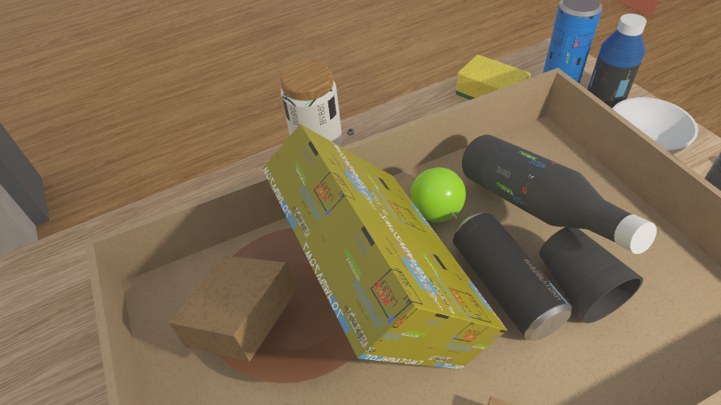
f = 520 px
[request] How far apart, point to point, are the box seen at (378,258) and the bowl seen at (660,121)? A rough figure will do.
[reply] approx. 0.51 m
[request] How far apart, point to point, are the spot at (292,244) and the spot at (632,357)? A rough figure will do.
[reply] approx. 0.36 m
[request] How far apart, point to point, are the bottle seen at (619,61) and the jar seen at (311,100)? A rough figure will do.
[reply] approx. 0.40 m
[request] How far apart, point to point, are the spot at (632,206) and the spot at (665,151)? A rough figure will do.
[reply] approx. 0.08 m
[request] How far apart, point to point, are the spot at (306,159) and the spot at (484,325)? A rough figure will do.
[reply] approx. 0.21 m
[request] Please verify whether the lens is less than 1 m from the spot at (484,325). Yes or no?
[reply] yes
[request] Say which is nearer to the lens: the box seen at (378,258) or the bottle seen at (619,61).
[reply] the box
